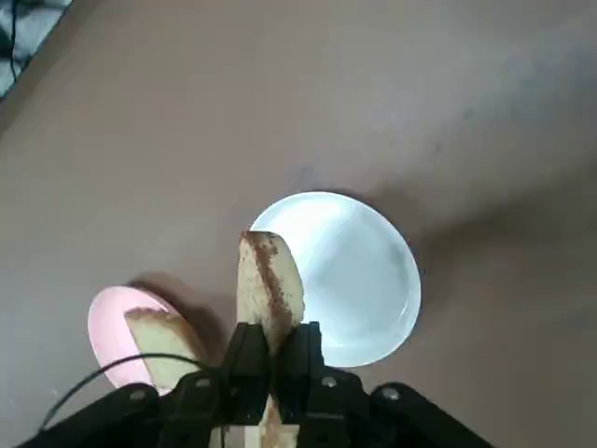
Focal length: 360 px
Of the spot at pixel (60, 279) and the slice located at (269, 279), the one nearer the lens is the slice located at (269, 279).
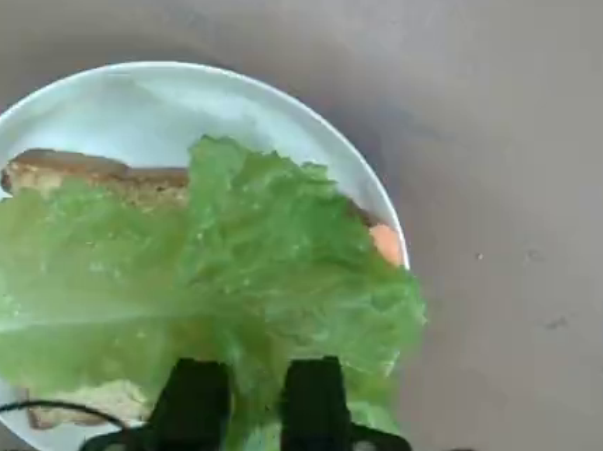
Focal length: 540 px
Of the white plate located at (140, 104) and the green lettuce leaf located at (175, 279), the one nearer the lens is the green lettuce leaf.
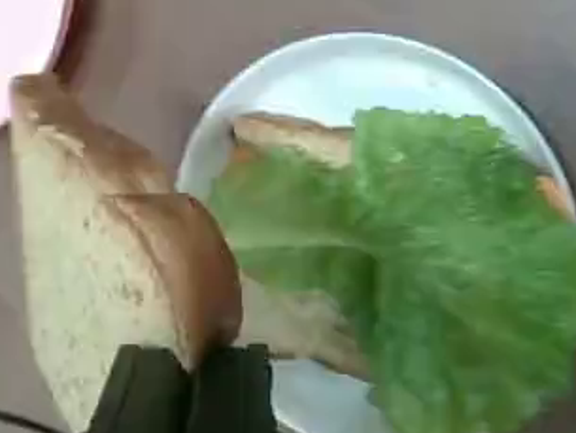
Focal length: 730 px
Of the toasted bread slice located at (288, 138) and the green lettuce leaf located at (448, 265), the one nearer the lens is the green lettuce leaf.
